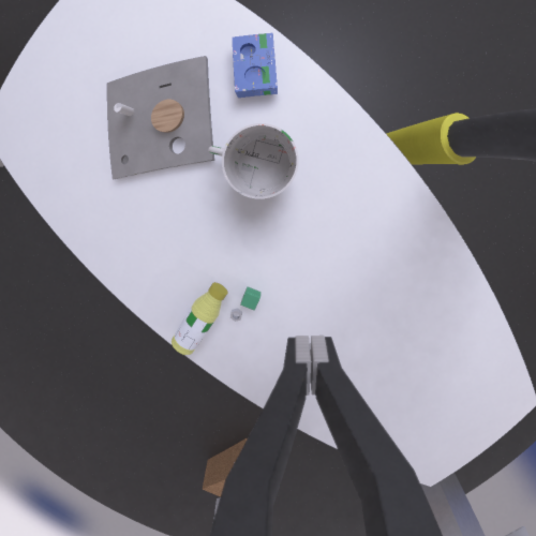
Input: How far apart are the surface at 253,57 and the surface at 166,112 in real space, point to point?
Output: 5.9 inches
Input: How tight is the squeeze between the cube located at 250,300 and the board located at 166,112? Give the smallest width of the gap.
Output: 8.3 inches
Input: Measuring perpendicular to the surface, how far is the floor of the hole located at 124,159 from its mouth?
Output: 0.3 inches
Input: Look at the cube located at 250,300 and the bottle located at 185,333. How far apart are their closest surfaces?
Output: 1.0 inches
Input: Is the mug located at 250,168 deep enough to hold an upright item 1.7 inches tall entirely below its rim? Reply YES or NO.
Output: YES
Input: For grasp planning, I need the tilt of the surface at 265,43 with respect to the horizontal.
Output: 0 deg
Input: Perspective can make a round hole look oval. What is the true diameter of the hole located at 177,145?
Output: 1.1 inches
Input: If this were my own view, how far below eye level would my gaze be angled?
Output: 71 deg
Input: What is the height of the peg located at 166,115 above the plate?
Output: 0.4 inches
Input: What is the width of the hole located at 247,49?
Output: 0.9 inches
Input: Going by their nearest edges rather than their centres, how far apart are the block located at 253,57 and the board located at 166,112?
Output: 1.7 inches
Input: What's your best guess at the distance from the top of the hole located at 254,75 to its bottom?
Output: 0.3 inches
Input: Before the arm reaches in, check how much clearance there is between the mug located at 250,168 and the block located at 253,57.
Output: 2.6 inches
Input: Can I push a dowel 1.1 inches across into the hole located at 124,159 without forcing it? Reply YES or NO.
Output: NO
